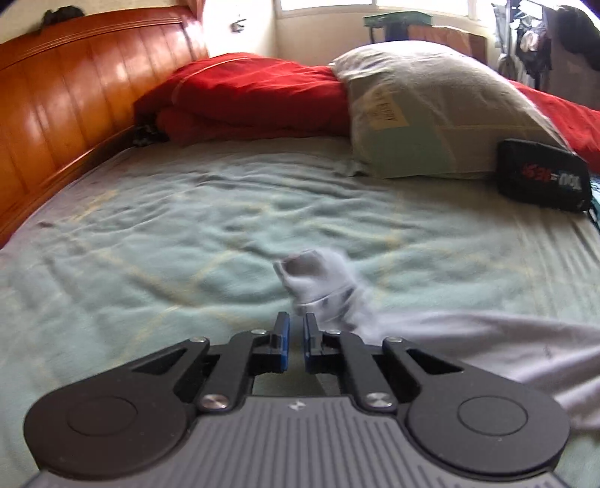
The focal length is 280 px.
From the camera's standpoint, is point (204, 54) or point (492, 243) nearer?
point (492, 243)

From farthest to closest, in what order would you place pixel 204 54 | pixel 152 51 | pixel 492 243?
1. pixel 204 54
2. pixel 152 51
3. pixel 492 243

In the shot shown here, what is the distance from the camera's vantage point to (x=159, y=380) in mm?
64

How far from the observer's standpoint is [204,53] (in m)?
1.016

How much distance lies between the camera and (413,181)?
37.9 cm

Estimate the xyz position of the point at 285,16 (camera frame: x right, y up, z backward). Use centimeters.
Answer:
(-9.8, 195.1, -169.0)

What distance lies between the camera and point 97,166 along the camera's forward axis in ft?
2.230

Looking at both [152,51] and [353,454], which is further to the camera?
[152,51]

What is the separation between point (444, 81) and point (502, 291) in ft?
1.236

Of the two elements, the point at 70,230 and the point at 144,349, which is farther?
the point at 70,230

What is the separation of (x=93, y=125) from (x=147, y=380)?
935 millimetres

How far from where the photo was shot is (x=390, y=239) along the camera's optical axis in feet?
0.921

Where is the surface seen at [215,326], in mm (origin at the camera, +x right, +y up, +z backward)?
(-64, -57, -208)

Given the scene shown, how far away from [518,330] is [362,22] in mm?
2299

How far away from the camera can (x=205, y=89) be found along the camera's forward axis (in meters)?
0.556

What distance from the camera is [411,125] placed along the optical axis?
37.2 cm

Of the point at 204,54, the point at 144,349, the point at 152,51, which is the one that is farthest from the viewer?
the point at 204,54

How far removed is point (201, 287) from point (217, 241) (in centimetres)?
7.0

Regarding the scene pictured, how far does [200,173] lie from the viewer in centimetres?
46.8

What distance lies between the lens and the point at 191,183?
43.8cm

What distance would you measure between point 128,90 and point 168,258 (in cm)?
85.2

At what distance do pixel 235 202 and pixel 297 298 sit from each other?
0.685 ft

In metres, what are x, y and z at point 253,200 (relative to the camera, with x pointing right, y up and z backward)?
(-0.058, 0.070, -0.363)
